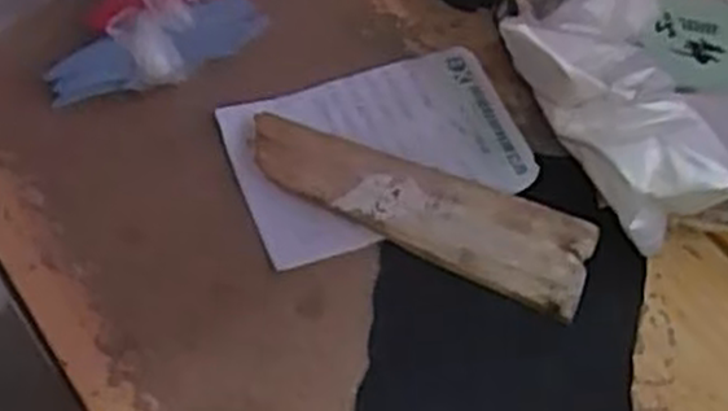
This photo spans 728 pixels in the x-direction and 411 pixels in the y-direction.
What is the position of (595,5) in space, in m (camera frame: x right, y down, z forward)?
(0.156, -0.134, 0.683)

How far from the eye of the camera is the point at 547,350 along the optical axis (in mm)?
610

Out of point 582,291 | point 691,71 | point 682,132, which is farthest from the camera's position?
point 691,71

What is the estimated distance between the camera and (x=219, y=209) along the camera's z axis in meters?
0.672

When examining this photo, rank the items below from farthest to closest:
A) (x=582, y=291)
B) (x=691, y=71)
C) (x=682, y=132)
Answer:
(x=691, y=71)
(x=582, y=291)
(x=682, y=132)

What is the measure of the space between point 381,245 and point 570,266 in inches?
4.69

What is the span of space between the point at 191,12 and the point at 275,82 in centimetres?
7.4

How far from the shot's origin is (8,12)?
72.1 centimetres

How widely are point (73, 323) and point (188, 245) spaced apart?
8.3 centimetres

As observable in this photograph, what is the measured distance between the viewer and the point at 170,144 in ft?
2.292

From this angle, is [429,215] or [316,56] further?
[316,56]

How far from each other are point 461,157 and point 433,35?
0.117 m

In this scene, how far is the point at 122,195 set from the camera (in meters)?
0.670

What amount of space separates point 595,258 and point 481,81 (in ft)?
0.529

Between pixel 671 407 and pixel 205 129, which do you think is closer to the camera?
pixel 671 407

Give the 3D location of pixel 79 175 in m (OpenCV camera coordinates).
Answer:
(-0.185, -0.019, 0.684)

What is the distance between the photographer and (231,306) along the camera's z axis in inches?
25.16

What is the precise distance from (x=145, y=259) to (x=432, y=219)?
180mm

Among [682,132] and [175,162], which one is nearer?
[682,132]

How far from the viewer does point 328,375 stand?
61.5 centimetres

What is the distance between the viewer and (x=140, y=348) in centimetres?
62.0

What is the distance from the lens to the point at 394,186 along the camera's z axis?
0.654m

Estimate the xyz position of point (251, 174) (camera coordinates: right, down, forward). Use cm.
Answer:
(-7.3, -2.0, 67.7)
